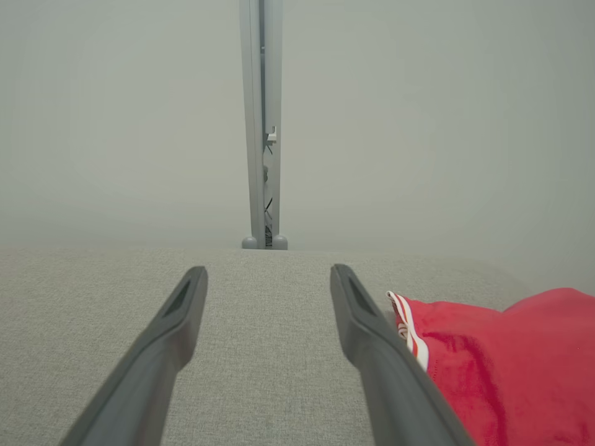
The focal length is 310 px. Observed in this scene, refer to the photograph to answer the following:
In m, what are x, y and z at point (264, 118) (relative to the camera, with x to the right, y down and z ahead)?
(-0.074, -0.226, 0.678)

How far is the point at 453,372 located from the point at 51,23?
0.86 m

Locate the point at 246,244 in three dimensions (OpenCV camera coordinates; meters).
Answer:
(-0.131, 0.054, 0.767)

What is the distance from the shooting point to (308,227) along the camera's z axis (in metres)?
0.77

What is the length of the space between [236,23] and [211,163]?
0.27 meters

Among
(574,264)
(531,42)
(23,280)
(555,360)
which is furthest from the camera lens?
(574,264)

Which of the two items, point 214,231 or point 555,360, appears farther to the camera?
point 214,231

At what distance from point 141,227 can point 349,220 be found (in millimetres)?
522

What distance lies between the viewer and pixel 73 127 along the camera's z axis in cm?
64.5

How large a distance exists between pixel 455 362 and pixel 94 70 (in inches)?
30.68

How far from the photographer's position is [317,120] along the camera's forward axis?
671 millimetres

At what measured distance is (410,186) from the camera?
0.73 meters

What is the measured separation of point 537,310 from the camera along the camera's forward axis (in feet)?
0.86

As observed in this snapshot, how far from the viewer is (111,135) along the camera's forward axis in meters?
0.66

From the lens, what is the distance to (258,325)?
308mm

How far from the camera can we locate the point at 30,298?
0.32 meters

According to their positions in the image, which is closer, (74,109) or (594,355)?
(594,355)

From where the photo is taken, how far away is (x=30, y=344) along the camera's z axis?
26.2cm

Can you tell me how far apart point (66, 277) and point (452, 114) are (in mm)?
747

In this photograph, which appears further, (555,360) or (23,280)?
(23,280)

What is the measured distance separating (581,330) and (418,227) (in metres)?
0.54

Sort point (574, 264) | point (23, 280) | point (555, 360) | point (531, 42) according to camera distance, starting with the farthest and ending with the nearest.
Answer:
1. point (574, 264)
2. point (531, 42)
3. point (23, 280)
4. point (555, 360)

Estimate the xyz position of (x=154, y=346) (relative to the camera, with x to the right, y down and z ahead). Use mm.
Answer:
(-35, 30, 70)
